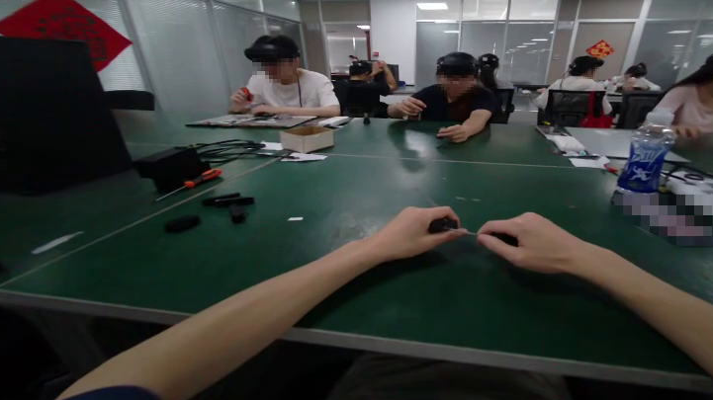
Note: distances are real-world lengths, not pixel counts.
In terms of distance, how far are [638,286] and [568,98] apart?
252.5 centimetres

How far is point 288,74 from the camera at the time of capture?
139.2 centimetres

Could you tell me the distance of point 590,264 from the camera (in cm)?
30.3

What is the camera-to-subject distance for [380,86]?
275.1cm

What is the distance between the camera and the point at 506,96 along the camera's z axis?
2.18 m

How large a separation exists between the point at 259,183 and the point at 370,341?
0.49 meters

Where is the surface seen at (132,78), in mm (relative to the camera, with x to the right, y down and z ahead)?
(-2550, -1894, 3859)

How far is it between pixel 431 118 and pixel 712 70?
1216mm

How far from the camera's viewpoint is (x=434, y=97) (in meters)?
1.32

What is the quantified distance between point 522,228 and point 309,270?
23.4 cm

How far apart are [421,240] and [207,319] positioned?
0.22m

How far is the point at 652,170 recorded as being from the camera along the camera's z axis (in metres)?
0.49

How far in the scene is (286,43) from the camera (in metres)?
1.34

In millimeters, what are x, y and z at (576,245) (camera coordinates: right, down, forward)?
(237, 68, 316)

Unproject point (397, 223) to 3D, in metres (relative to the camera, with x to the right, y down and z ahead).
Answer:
(0.052, 0.036, 0.393)

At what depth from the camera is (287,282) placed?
346 millimetres

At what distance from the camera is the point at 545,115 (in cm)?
231.0

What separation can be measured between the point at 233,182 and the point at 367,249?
1.513 ft
